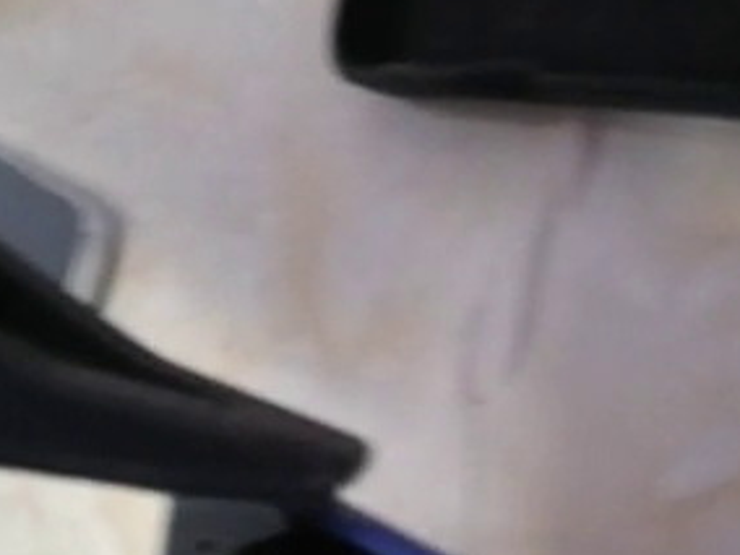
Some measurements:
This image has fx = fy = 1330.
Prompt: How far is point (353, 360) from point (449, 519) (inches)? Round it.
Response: 2

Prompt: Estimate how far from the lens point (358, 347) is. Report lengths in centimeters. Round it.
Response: 26

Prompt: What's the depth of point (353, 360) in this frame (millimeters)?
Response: 257

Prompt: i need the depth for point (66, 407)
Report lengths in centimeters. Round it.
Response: 13

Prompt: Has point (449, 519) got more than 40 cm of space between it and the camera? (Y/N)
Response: N

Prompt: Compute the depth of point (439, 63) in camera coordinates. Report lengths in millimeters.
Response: 248

